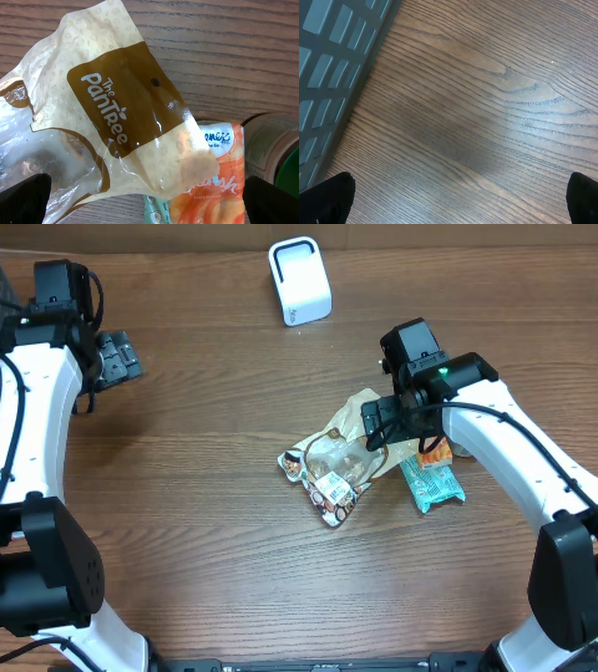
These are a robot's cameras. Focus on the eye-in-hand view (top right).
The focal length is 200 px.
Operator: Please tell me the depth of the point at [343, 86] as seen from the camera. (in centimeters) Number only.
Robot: 18.7
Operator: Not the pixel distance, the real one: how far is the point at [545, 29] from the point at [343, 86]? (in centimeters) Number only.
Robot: 21.6
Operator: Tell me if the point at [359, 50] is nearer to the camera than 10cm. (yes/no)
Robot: no
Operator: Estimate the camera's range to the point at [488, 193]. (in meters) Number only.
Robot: 0.233
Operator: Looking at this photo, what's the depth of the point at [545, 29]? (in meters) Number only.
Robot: 0.218
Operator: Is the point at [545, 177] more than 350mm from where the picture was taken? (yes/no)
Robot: no
